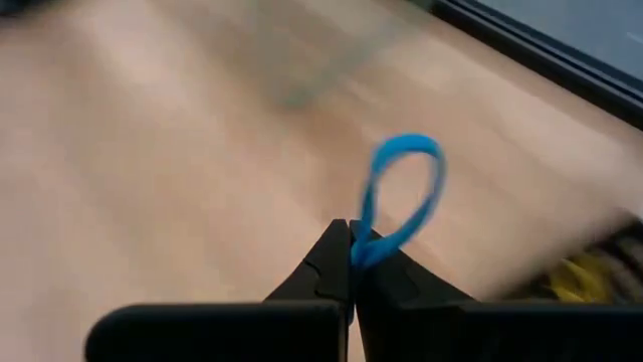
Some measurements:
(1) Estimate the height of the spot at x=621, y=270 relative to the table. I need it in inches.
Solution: 0.7
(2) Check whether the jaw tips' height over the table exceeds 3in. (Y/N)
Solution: Y.
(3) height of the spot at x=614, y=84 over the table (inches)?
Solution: 0.7
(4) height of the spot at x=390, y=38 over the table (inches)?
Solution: 0.0
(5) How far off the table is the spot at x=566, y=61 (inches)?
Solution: 0.7
